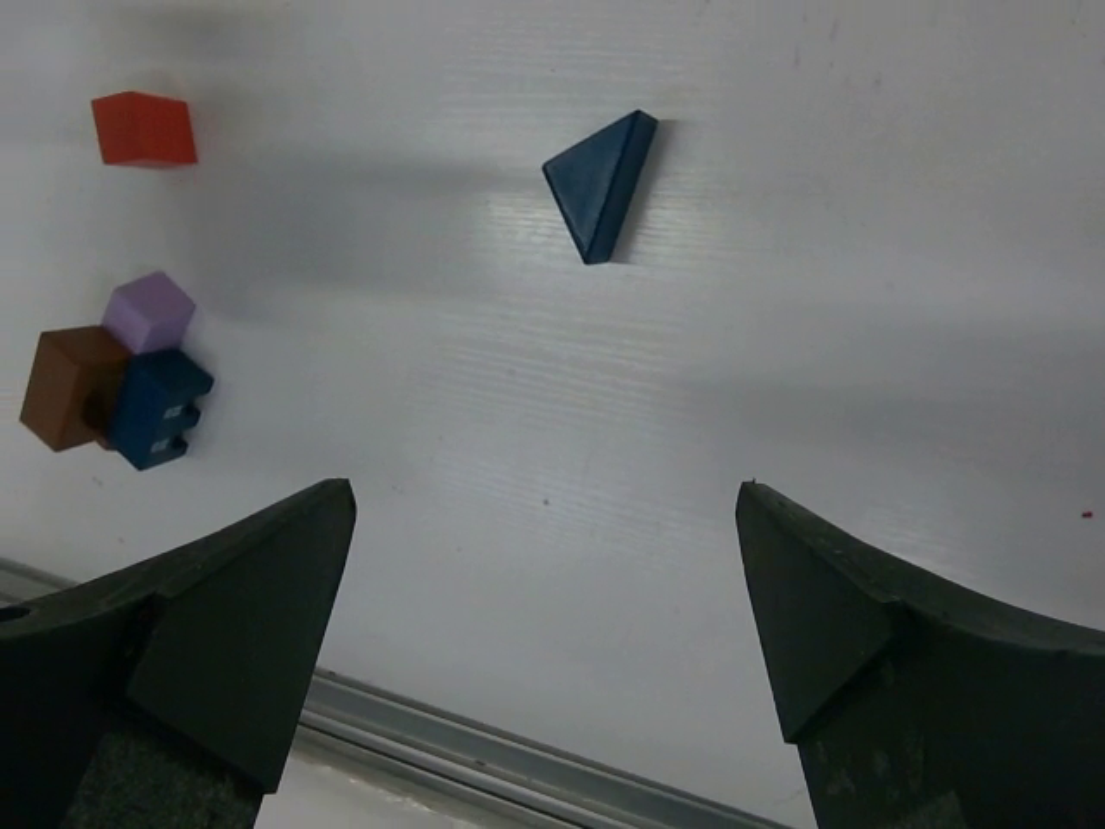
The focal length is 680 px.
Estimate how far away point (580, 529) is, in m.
0.314
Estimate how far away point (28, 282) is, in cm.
40.4
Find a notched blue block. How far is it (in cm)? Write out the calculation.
Position in the image: (163, 384)
Edge pixels: (134, 465), (179, 351)
Span in pixels = √((179 - 134)² + (465 - 351)²) = 123 px
True span ≈ 6.7 cm
Depth = focal length × true span / span in pixels = 680 × 6.7 / 123 = 37.0 cm
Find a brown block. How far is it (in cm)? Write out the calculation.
Position in the image: (78, 367)
Edge pixels: (52, 447), (91, 327)
Span in pixels = √((91 - 52)² + (447 - 327)²) = 126 px
True span ≈ 6.6 cm
Depth = focal length × true span / span in pixels = 680 × 6.6 / 126 = 35.6 cm
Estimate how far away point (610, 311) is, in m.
0.283
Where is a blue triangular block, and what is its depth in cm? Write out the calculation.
Position in the image: (593, 177)
Edge pixels: (546, 163), (632, 194)
Span in pixels = √((632 - 546)² + (194 - 163)²) = 91 px
True span ≈ 3.5 cm
Depth = focal length × true span / span in pixels = 680 × 3.5 / 91 = 26.2 cm
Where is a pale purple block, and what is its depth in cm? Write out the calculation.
Position in the image: (147, 315)
Edge pixels: (122, 342), (178, 286)
Span in pixels = √((178 - 122)² + (342 - 286)²) = 79 px
True span ≈ 4.1 cm
Depth = focal length × true span / span in pixels = 680 × 4.1 / 79 = 35.3 cm
